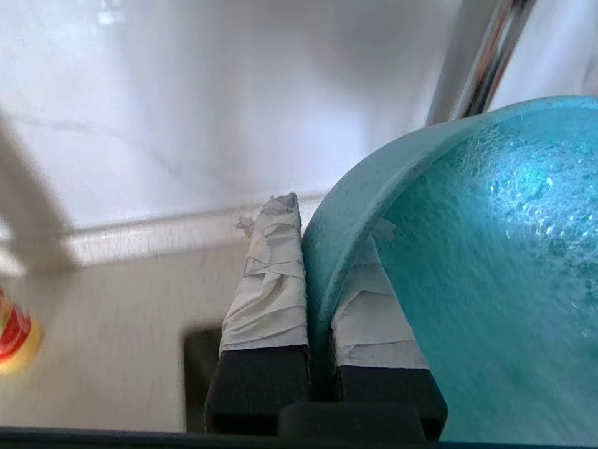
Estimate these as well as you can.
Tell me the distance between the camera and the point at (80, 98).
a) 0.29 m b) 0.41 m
a
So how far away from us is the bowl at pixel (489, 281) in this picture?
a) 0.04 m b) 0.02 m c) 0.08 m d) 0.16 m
d
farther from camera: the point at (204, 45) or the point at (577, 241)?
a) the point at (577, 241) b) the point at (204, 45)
b
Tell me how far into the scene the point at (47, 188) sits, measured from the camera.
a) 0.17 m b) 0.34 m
b
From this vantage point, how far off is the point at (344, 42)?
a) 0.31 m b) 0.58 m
a
